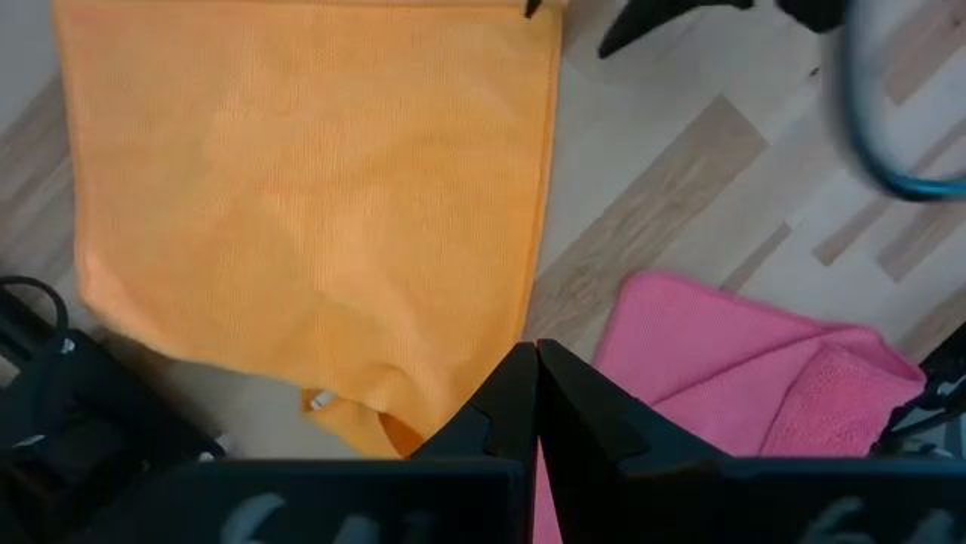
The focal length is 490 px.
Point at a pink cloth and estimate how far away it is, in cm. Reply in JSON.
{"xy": [782, 384], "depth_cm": 32.4}
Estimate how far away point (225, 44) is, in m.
0.294
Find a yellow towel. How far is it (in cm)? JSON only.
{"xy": [310, 135], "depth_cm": 30.2}
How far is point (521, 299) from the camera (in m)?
0.319
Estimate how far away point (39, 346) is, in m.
0.297
